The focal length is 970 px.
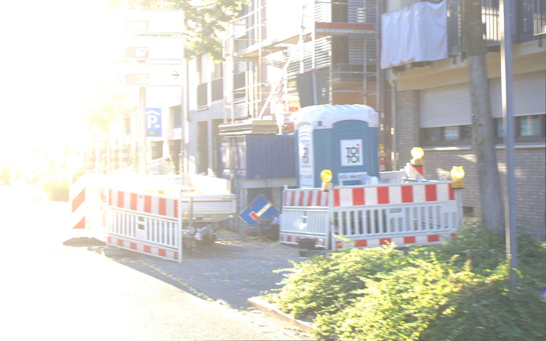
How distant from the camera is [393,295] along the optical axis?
7.26 metres

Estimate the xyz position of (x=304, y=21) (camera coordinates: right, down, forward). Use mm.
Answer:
(800, -3433, 23089)

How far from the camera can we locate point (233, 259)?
14.4 meters

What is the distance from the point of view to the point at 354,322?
7955 mm

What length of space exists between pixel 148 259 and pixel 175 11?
8.03 meters

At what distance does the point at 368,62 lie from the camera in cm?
2317

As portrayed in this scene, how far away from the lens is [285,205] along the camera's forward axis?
1820 centimetres

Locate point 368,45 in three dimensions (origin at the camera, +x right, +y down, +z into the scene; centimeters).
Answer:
(231, -287, 2323)

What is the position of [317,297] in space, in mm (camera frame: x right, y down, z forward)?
(416, 1157, 8713)

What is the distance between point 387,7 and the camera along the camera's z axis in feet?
73.9

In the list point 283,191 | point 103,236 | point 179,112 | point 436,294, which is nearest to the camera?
point 436,294

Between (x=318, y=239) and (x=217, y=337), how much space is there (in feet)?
23.1

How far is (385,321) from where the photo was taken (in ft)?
22.8

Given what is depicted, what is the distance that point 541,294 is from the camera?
7165 mm

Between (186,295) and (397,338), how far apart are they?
450 cm

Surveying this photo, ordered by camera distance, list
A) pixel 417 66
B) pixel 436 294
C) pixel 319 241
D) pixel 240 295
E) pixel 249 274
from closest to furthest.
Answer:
1. pixel 436 294
2. pixel 240 295
3. pixel 249 274
4. pixel 319 241
5. pixel 417 66

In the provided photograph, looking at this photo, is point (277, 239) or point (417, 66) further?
point (417, 66)

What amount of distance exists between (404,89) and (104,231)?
8531 mm

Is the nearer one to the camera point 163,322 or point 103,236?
point 163,322

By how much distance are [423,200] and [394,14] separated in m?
9.36

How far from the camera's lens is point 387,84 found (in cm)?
2247

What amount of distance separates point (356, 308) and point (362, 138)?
8.02 meters

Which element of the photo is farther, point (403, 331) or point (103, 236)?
point (103, 236)
